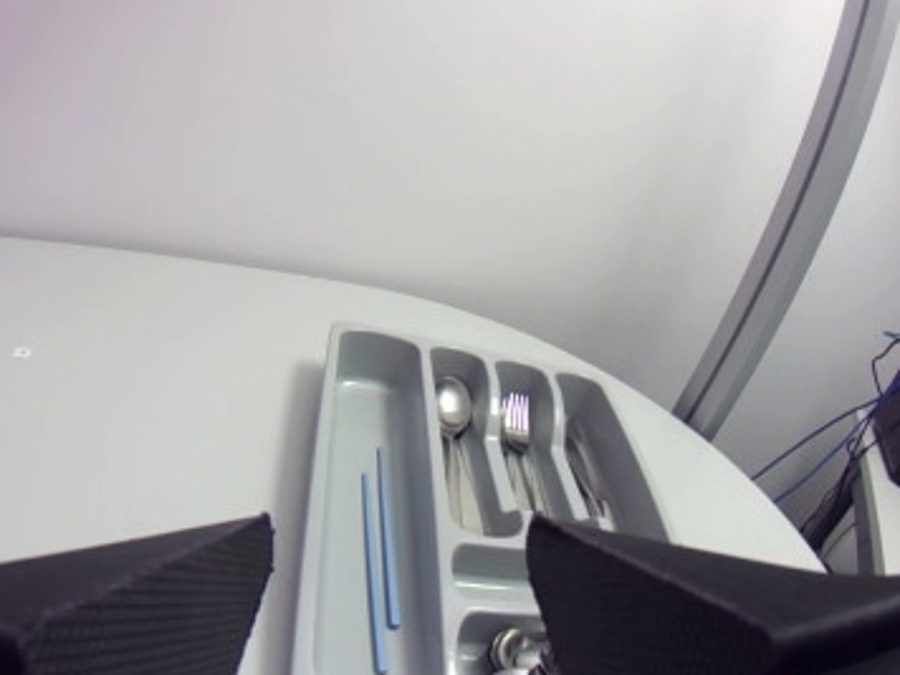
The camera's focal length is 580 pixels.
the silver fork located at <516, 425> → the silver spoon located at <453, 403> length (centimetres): 7
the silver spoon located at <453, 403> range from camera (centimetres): 54
